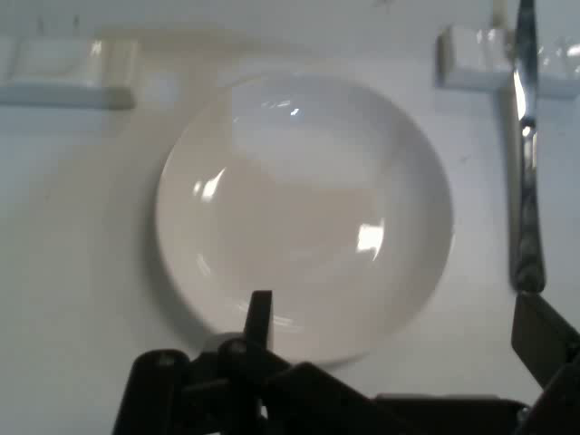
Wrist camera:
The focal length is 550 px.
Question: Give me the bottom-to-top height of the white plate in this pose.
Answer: Approximately 2.4 cm

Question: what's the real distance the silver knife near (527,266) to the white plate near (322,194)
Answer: Approximately 13.8 cm

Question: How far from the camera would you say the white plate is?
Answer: Approximately 35.6 cm

